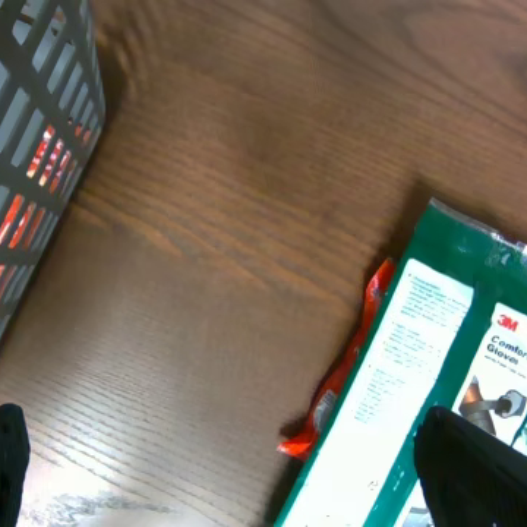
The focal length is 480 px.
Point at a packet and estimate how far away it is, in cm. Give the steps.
Location: (486, 306)
Edge pixels: (357, 363), (514, 438)
Size in the image = sqrt((514 - 357)^2 + (438 - 363)^2) = 174 px
True size: about 12.5 cm
Distance = focal length * true size / size in the image = 480 * 12.5 / 174 = 34.5 cm
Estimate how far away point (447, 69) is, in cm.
39.0
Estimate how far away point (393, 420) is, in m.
0.324
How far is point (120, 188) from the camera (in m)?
0.371
